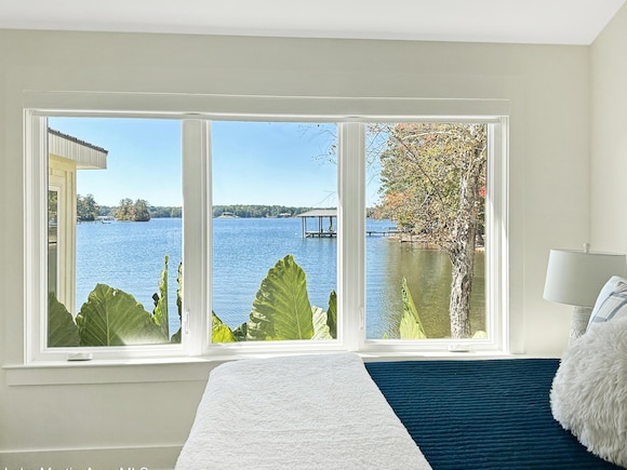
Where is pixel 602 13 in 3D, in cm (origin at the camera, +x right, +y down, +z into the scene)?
(150, -115, 268)

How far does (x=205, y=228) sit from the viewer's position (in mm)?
2813

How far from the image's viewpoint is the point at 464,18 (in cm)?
266

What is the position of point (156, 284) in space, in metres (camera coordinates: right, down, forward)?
(-0.89, 0.28, 2.84)

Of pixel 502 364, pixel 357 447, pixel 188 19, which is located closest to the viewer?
pixel 357 447

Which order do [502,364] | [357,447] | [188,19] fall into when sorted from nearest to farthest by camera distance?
1. [357,447]
2. [502,364]
3. [188,19]

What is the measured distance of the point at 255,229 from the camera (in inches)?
113

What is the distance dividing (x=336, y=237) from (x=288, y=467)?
1837mm

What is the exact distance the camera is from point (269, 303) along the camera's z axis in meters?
2.91

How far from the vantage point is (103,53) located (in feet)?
8.69

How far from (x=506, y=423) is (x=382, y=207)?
64.0 inches

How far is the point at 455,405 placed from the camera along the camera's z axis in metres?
1.64

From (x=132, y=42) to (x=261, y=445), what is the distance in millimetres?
2232

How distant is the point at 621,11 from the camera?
8.67ft

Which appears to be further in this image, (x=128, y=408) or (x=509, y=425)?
(x=128, y=408)

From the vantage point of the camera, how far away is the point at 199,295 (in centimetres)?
280

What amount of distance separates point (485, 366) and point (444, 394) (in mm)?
446

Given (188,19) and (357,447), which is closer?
(357,447)

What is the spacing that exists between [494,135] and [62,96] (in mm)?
2384

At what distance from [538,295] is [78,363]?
2559 mm

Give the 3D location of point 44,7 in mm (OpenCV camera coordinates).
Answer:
(-1317, -1118, 2458)

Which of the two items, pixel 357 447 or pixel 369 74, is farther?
pixel 369 74

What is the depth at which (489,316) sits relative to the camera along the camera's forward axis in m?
2.99
